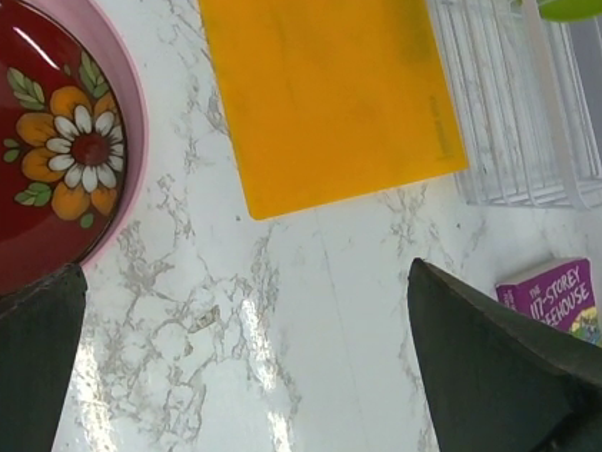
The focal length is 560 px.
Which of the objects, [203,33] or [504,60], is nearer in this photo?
[203,33]

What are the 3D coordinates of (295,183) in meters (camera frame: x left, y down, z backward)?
(0.005, -0.031, -0.413)

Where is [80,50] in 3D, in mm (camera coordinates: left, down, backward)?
(120, -96, -294)

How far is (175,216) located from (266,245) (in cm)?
7.3

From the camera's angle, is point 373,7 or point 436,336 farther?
point 373,7

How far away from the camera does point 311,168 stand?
1.391ft

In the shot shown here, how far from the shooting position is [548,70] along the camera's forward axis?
45.3 centimetres

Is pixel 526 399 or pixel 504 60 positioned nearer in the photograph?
pixel 526 399

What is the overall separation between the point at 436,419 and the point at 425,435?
37.1cm

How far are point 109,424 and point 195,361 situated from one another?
0.06 meters

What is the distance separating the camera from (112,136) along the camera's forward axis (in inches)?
11.94

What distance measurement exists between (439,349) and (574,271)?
54.7 centimetres

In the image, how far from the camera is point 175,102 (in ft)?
1.17

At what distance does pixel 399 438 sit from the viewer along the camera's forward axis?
0.45 meters

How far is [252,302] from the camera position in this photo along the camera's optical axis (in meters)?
0.38

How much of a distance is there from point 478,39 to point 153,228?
43.8cm

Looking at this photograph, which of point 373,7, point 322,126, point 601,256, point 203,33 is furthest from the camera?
point 601,256

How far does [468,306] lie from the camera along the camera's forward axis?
112 mm

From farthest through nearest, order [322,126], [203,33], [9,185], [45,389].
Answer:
[322,126] → [203,33] → [9,185] → [45,389]

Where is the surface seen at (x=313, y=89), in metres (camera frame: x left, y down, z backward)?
(-0.009, -0.106, -0.435)

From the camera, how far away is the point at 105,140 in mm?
302

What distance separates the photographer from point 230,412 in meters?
0.36

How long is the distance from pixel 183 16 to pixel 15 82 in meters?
0.13
